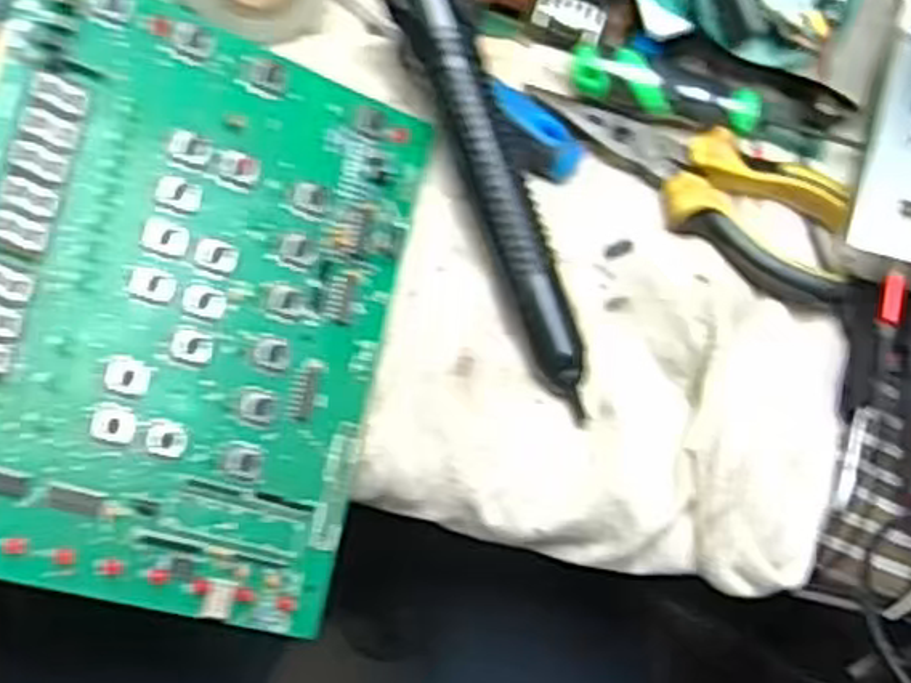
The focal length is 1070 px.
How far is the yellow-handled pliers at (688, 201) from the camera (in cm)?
44.8
